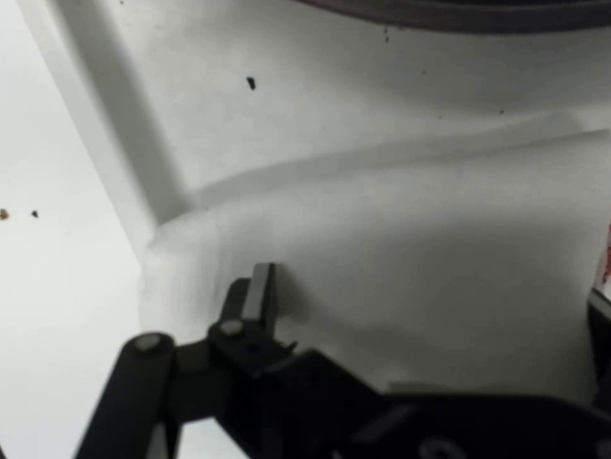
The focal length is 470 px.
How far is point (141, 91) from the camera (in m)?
0.180
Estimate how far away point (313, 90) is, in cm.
17.4
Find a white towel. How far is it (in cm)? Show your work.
Position in the image: (436, 252)
Edge pixels: (154, 239), (597, 266)
Apparent size = sqrt((597 - 154)^2 + (266 - 239)^2) = 444 px
Physical size ≈ 14.8 cm
Depth = focal length * physical size / apparent size = 470 * 14.8 / 444 = 15.7 cm
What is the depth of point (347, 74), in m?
0.171
